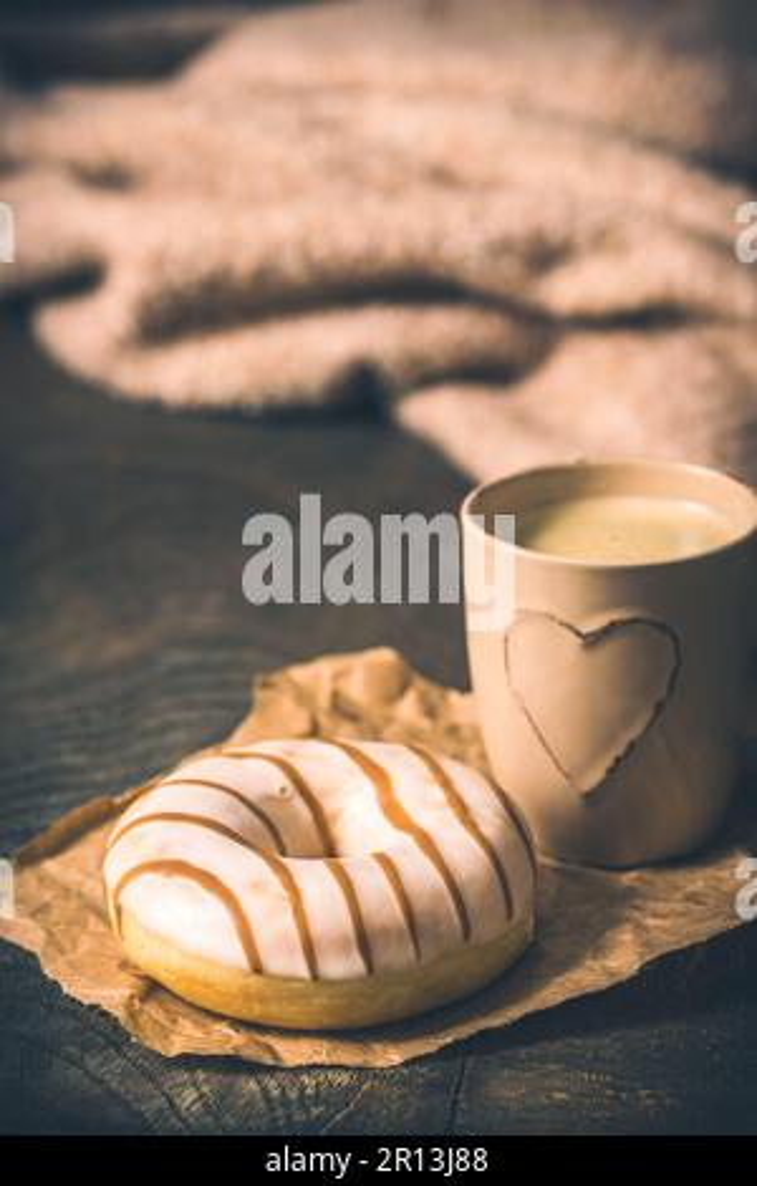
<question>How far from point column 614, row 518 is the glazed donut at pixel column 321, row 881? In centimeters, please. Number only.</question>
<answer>13</answer>
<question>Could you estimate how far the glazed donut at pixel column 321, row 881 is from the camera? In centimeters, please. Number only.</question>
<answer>54</answer>
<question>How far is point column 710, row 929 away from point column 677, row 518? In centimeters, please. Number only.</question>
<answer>10</answer>
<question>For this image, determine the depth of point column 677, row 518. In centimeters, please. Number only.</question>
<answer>61</answer>
